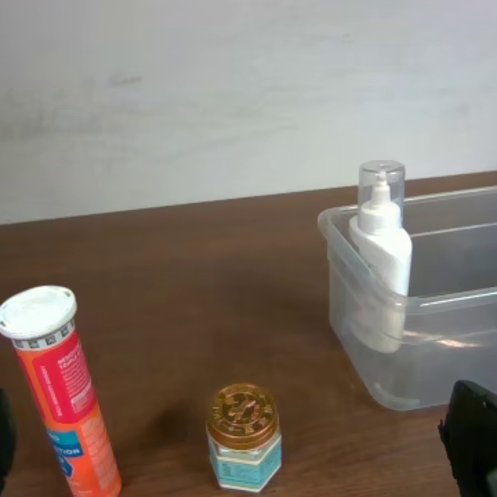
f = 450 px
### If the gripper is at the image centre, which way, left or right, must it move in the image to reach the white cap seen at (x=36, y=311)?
left

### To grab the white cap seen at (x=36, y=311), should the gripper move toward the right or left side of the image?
left

